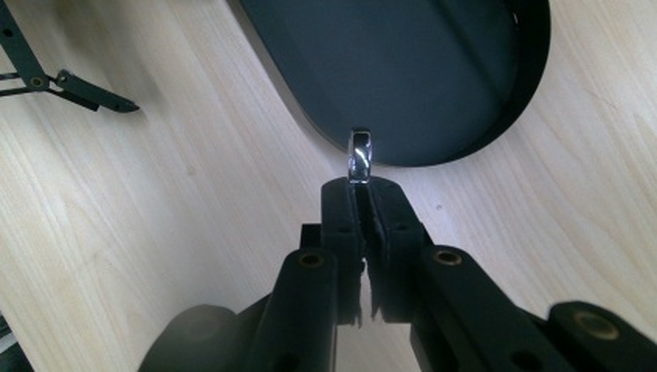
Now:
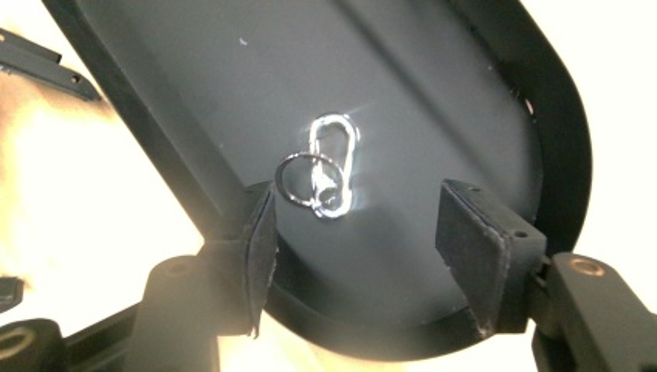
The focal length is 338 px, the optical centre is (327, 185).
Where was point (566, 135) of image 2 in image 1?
[536, 34]
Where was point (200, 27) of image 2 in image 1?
out of view
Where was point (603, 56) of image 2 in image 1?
out of view
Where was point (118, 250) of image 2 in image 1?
[206, 92]
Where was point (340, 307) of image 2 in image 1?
hidden
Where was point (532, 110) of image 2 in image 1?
[517, 21]
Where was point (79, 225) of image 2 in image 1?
[179, 72]
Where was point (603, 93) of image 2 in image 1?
[572, 16]
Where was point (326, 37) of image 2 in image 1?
out of view
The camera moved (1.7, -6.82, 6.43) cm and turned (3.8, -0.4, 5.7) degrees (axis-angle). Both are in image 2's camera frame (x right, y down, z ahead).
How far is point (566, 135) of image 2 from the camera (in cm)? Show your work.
Same point in image 1: (536, 34)
Lens distortion: small
Without the rotation = (536, 34) rotated by (-3.8, 0.4, -5.7) degrees = (519, 40)
Shift in y = 40 - 135 = -95 px
Pixels from centre = 40 - 185 = -145 px
Depth = (focal length · move down - pixels from centre · move ahead) / shift = (338 · (-6.82) - (-145) · 6.43) / (-95) = (-2305.16 - (-932.35)) / (-95) = -1372.81 / (-95) = 14.5 cm
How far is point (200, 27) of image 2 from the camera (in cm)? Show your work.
Same point in image 1: out of view, so can't triangulate
Estimated depth ≈ 16.1 cm
